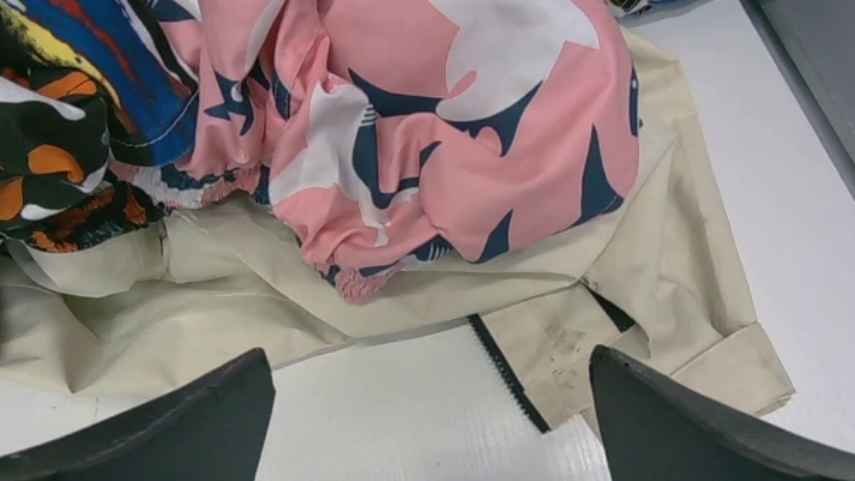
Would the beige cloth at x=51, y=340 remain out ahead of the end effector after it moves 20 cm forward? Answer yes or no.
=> no
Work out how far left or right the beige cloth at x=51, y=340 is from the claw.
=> 0.223 m left
